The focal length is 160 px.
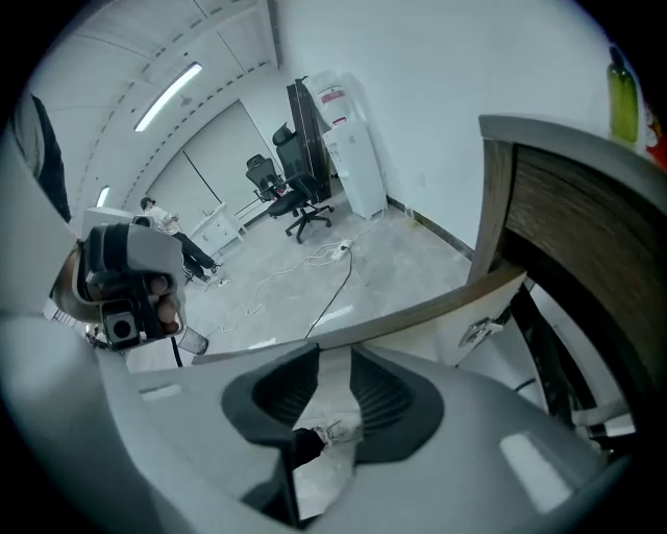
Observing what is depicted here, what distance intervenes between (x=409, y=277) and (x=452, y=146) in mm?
716

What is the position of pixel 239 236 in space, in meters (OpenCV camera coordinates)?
(-1.886, -0.576, 2.812)

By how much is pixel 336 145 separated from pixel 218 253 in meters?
3.250

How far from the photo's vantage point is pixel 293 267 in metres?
1.443

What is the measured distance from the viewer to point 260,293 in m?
1.397

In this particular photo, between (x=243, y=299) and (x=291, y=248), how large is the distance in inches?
29.23

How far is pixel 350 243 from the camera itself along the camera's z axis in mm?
1312

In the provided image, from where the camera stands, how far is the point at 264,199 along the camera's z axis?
285.9 centimetres

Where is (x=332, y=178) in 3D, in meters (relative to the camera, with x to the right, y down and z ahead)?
(-0.024, -1.602, 2.694)

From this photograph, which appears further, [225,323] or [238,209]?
[238,209]

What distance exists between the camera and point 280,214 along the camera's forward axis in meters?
1.476

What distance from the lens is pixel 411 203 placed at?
43.59 inches

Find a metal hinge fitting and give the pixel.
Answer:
(477, 332)

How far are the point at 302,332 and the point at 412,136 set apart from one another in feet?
4.389

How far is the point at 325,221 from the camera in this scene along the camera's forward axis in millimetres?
1783

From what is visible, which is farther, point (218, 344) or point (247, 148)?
point (247, 148)

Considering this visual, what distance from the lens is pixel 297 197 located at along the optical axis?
1.429m

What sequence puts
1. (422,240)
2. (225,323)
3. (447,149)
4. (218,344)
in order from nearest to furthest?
(447,149) < (422,240) < (218,344) < (225,323)
